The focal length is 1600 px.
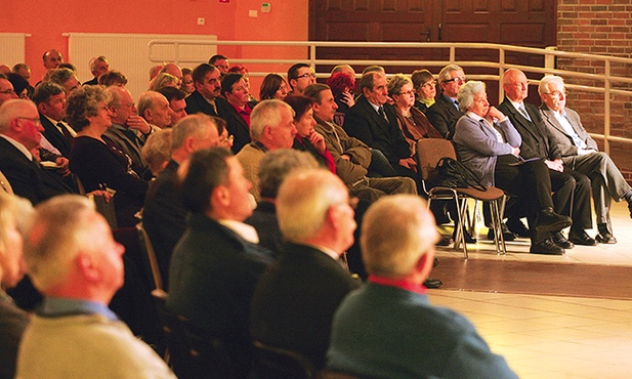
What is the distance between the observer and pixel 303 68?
528 inches

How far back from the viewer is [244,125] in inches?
467

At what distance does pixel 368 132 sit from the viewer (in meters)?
12.5

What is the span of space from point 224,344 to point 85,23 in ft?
57.5

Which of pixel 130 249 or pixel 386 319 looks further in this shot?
pixel 130 249

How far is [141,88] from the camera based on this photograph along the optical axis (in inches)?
848

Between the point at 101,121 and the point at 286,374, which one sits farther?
the point at 101,121

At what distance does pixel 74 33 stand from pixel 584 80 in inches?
276

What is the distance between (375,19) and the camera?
2115 cm

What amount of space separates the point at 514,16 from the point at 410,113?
7.30 metres

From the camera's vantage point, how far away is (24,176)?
7875mm

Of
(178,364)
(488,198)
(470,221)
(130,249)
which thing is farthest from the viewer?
(470,221)

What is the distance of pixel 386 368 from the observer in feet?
11.9

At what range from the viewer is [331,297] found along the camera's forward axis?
4226 mm

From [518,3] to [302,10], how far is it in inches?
114

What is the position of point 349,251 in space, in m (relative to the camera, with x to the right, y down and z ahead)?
(0.19, 0.35, 9.02)

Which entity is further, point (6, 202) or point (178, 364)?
point (178, 364)

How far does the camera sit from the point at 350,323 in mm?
3692

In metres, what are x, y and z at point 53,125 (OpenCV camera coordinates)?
(-1.65, -0.40, 10.12)

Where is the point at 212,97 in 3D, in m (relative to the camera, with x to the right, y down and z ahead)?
(-0.79, -0.70, 12.20)

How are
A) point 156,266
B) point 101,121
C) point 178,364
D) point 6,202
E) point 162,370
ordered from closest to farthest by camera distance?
1. point 162,370
2. point 6,202
3. point 178,364
4. point 156,266
5. point 101,121

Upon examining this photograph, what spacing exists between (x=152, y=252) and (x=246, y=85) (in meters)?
6.05

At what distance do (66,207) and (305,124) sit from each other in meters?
6.71
